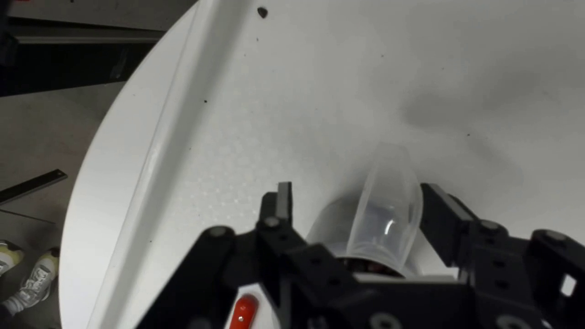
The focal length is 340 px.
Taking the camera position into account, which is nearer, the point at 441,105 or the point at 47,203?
the point at 441,105

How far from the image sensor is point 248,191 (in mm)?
252

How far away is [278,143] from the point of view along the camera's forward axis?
0.774 feet

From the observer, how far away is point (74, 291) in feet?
1.066

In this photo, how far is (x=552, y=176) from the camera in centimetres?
20.7

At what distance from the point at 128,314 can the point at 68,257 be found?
3.02 inches

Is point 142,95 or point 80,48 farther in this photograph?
point 80,48

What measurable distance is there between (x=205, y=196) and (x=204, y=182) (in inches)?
0.45

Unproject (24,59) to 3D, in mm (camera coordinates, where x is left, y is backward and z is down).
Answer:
(325, -407, -128)

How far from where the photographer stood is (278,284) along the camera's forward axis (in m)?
0.113

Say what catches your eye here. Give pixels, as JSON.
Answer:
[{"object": "handle", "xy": [386, 219]}]

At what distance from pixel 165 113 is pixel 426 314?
201 mm

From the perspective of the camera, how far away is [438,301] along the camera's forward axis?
9.0 cm

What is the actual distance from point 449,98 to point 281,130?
109 mm

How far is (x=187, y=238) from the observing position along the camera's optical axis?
0.275m

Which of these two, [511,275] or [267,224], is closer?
[511,275]

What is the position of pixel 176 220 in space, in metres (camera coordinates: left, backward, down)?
(0.094, -0.272, 0.045)

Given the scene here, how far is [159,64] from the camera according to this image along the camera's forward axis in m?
0.236
